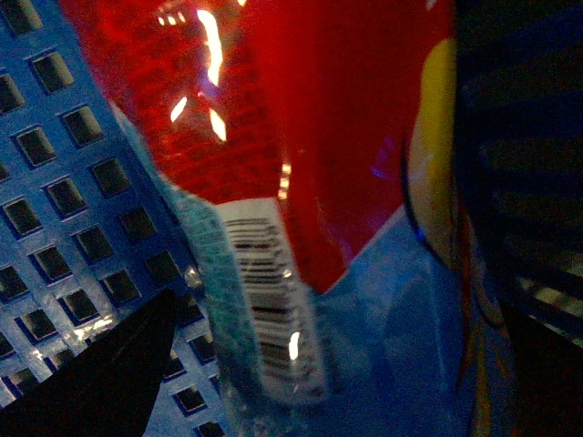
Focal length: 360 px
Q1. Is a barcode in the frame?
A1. Yes.

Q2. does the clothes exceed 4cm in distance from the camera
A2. Not visible.

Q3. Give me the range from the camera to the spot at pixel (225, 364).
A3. 7.9cm.

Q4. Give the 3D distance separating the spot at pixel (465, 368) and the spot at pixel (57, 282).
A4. 11.4cm.

